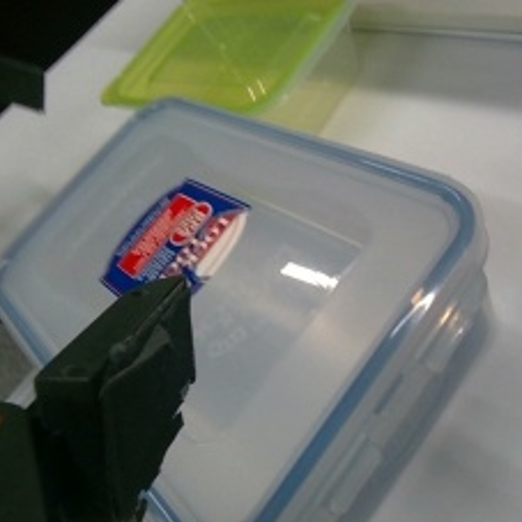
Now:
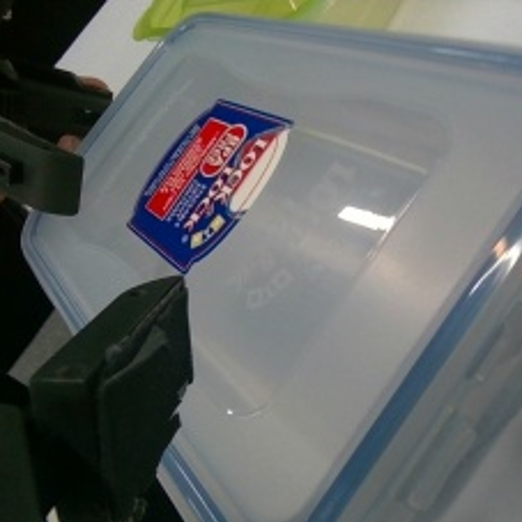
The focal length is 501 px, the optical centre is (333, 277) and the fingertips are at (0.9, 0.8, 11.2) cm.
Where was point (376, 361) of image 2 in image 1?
[310, 398]
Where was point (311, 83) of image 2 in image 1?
[266, 175]
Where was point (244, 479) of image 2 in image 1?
[201, 494]
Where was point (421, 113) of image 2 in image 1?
[353, 209]
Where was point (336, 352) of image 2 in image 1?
[280, 392]
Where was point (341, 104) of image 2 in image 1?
[291, 195]
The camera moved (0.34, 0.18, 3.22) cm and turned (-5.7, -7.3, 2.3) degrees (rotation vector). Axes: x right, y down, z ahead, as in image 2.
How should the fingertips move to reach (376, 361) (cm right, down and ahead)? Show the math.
In image 1: (310, 398)
Lens distortion: small
With the camera's turn undone = (310, 398) rotated by (5.7, 7.3, -2.3) degrees = (378, 346)
Disparity in y = 346 - 361 = -15 px
Pixels from centre = 346 - 277 = 69 px
Depth = (focal length * move down - pixels from centre * move ahead) / disparity = (501 * 0.18 - 69 * 3.22) / (-15) = (90.18 - 222.18) / (-15) = -132 / (-15) = 8.8 cm
Right of the camera = (x - centre x) * depth / focal length = (376 - 333) * 8.8 / 501 = 0.8 cm
Down from the camera = (y - centre y) * depth / focal length = (361 - 277) * 8.8 / 501 = 1.5 cm
Offset = (right, down, depth) - fingertips = (0.8, 1.5, 8.8) - (0.9, 0.8, 11.2) = (-0.1, 0.7, -2.4) cm
If I closed now, would that point be between the fingertips? maybe
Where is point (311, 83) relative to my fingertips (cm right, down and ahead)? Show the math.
In image 1: (266, 175)
Lens distortion: small
With the camera's turn undone = (266, 175) rotated by (5.7, 7.3, -2.3) degrees = (324, 125)
Disparity in y = 125 - 83 = 42 px
Pixels from centre = 125 - 277 = -152 px
Depth = (focal length * move down - pixels from centre * move ahead) / disparity = (501 * 0.18 - (-152) * 3.22) / 42 = (90.18 - (-489.44)) / 42 = 579.62 / 42 = 13.8 cm
Right of the camera = (x - centre x) * depth / focal length = (311 - 333) * 13.8 / 501 = -0.6 cm
Down from the camera = (y - centre y) * depth / focal length = (83 - 277) * 13.8 / 501 = -5.3 cm
Offset = (right, down, depth) - fingertips = (-0.6, -5.3, 13.8) - (0.9, 0.8, 11.2) = (-1.5, -6.1, 2.6) cm
If I closed now, would that point be between the fingertips? no
